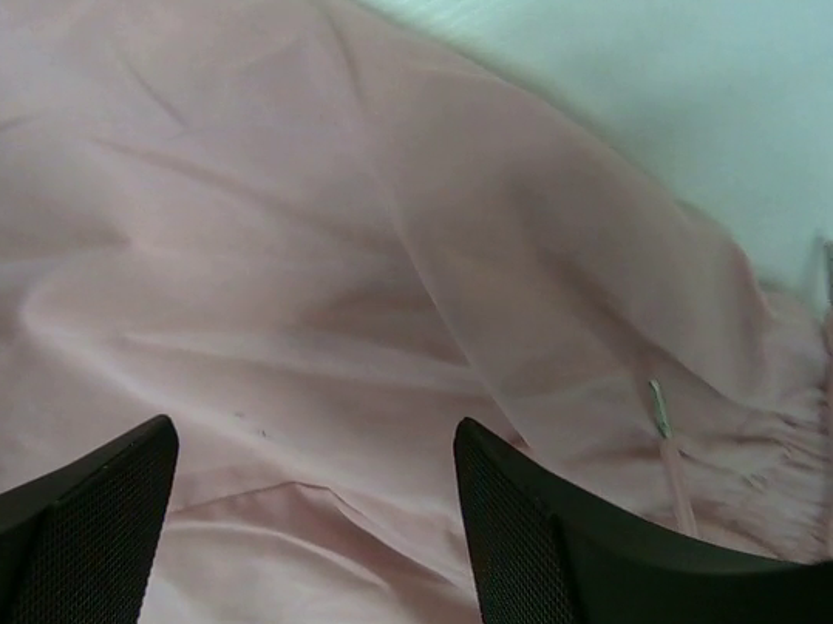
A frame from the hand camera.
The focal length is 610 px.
1. To tap the drawstring @ <669, 448> on the edge farthest from the gripper, which edge should the gripper aim for, left or right as seen by the camera?
Right
2. Answer true or false: in the wrist camera view, the gripper is to the right of the drawstring @ <669, 448>.
False
